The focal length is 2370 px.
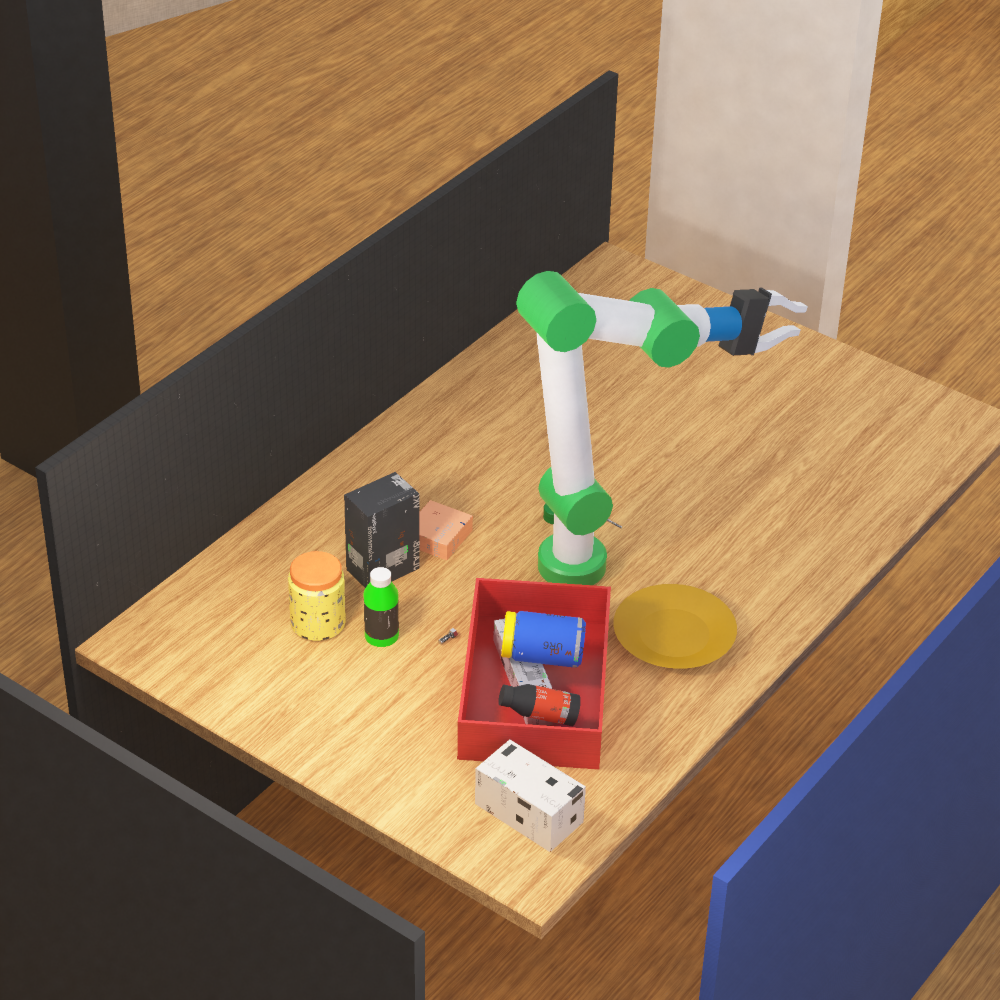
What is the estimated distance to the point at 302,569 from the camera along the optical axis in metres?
3.466

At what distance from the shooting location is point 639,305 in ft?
10.993

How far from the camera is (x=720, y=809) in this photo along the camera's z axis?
4117mm

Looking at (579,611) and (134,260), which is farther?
(134,260)

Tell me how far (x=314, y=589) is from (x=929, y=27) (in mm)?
3424

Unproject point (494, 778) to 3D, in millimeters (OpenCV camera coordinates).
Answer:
(-7, 377, 3212)

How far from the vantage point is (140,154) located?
18.706ft

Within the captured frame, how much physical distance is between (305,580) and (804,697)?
1.242 metres

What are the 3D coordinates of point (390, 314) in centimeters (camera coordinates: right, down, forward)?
(-17.7, -29.9, 383.3)

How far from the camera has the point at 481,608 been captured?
3.550 meters

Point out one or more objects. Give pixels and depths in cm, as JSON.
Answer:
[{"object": "box", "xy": [530, 795], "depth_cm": 319.0}]

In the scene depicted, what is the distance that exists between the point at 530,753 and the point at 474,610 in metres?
0.294

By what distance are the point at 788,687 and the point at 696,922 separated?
59.1 centimetres

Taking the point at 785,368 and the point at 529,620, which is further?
the point at 785,368

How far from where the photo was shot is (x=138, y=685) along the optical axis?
3.438 metres

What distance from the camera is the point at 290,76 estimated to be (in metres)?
5.996

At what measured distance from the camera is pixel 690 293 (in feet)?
13.837

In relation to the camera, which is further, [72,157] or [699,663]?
[72,157]
